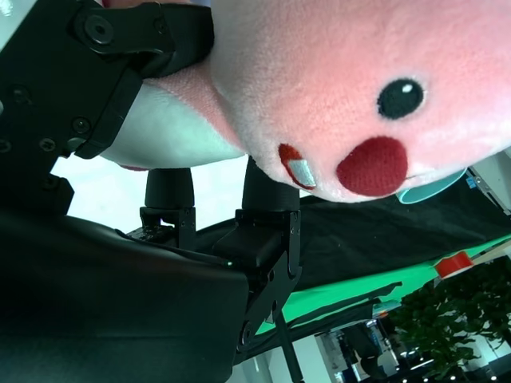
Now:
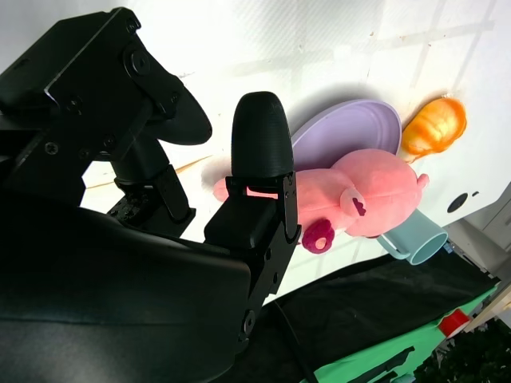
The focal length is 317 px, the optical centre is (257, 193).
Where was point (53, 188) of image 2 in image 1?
on the gripper
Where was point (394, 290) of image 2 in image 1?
[392, 223]
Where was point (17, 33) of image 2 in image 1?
out of view
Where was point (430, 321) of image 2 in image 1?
[426, 261]
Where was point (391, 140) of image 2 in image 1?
out of view
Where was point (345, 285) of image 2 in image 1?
[335, 210]
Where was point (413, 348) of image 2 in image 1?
[401, 283]
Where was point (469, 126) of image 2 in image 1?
out of view
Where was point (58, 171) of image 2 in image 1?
on the gripper
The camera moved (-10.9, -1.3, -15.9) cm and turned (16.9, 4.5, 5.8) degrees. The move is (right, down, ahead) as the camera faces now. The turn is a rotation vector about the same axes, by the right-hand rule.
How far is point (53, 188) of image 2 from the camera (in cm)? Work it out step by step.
Match in image 1: it moves with the camera, so can't triangulate
Depth ≈ 6.7 cm
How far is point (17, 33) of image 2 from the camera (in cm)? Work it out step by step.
Match in image 1: out of view, so can't triangulate
Depth ≈ 19.3 cm
